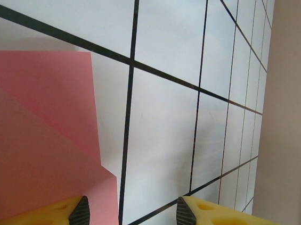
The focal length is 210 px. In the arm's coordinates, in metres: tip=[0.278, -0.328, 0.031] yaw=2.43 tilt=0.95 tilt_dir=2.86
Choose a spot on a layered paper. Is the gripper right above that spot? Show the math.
Layered paper: at (24, 138)
Going straight down, the gripper lands at: (101, 193)
Offset right in the image: about -0.036 m
Offset up in the image: about 0.032 m
Image right, in the arm's axes = (cos(yaw), sin(yaw)) = (cos(2.43), sin(2.43)) = (-0.757, 0.653)
Image up, in the arm's axes = (-sin(yaw), cos(yaw)) = (-0.653, -0.757)
Move = offset right * image right + offset up * image up = -0.036 * (-0.757, 0.653) + 0.032 * (-0.653, -0.757) = (0.006, -0.048) m
Target = tip + move = (0.278, -0.328) + (0.006, -0.048) = (0.284, -0.376) m
Length of the move = sqrt(0.006^2 + (-0.048)^2) = 0.048 m
Lined up (within 0.02 m)? 0.048 >= 0.02, so no
